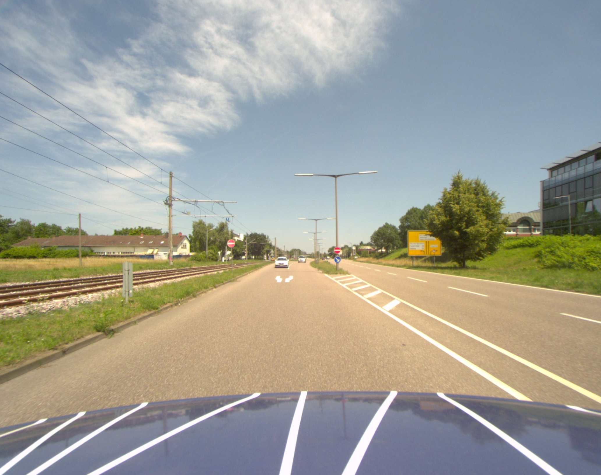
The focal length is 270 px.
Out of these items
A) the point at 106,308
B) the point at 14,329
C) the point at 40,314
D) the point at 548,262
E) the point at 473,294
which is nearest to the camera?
the point at 14,329

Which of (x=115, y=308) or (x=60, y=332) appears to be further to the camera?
(x=115, y=308)

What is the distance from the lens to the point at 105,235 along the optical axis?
7053cm

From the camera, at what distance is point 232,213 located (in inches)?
1180

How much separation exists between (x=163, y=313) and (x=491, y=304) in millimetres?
10462

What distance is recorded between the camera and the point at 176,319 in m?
7.25

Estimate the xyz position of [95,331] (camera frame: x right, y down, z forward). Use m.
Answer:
(-4.12, 1.91, 5.27)

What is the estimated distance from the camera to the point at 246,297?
10.8 metres

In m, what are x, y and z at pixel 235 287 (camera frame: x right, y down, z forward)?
(-3.62, 2.82, 14.84)

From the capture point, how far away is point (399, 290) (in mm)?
12481

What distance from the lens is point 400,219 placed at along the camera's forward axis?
61505 mm

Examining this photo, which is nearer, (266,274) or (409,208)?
(266,274)

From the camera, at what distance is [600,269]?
19096mm

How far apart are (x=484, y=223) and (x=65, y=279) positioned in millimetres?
31115

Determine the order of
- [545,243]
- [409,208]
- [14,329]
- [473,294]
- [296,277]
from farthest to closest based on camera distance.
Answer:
[409,208] > [545,243] > [296,277] > [473,294] > [14,329]

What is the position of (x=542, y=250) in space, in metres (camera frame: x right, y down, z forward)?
(24.26, 1.33, 26.21)

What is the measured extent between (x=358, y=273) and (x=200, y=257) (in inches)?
1714

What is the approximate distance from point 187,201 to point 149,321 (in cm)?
2511

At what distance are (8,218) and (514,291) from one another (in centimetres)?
11846

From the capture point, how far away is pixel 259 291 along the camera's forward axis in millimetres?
12798

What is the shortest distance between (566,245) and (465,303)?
25107mm

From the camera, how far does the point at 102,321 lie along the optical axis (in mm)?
5255

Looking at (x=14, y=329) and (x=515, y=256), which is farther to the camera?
(x=515, y=256)
